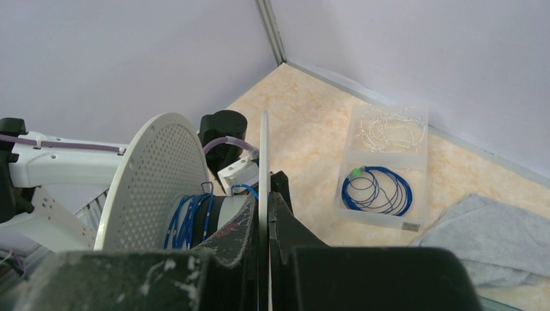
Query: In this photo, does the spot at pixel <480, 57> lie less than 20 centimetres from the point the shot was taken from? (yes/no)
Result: No
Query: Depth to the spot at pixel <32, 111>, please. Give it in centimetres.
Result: 65.7 centimetres
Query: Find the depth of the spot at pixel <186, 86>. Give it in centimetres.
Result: 87.0 centimetres
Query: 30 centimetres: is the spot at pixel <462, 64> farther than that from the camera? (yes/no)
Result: Yes
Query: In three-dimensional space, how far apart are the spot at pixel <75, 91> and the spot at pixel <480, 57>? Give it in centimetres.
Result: 88.8 centimetres
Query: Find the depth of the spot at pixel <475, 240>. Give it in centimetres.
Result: 46.8 centimetres
